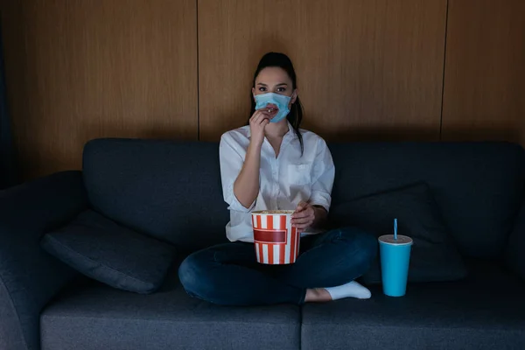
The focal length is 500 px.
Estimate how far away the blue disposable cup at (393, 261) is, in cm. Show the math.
Edge pixels: (392, 234), (392, 296)
Real span ≈ 19.6 cm
Span in pixels = 296 − 234 = 62 px
Depth = focal length × real span ÷ span in pixels = 500 × 19.6 ÷ 62 = 158.1 cm
